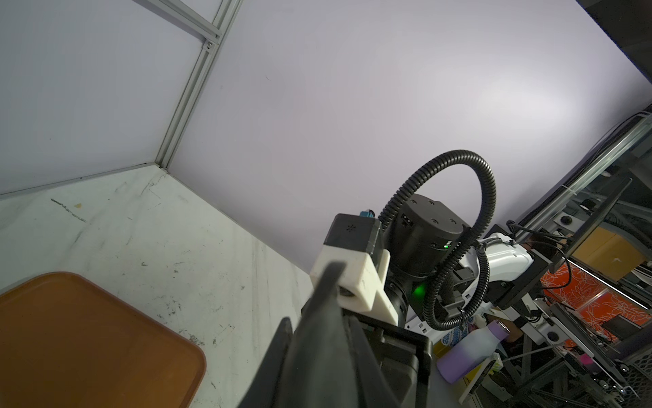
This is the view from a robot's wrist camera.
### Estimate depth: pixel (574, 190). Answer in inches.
25.9 inches

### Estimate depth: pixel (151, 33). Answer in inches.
18.6 inches

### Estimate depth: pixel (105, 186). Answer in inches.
20.3 inches

